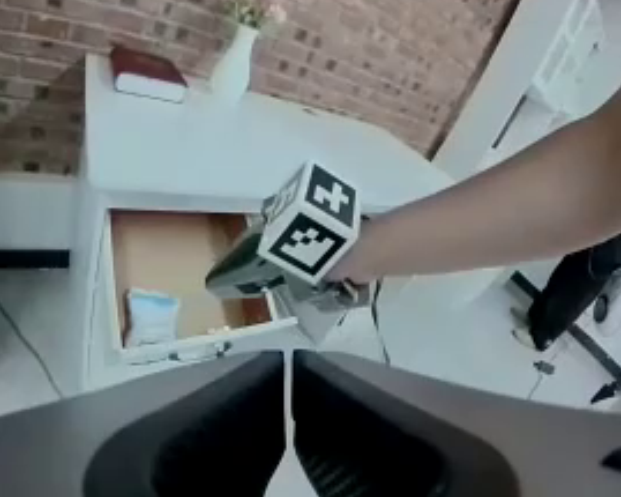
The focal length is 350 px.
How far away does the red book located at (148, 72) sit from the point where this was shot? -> 0.78 m
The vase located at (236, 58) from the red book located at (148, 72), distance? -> 0.33 m
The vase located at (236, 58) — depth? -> 1.00 m
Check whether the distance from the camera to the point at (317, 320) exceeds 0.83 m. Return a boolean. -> true
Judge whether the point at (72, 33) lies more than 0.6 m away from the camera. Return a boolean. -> true
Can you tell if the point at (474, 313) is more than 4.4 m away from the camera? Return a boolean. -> false
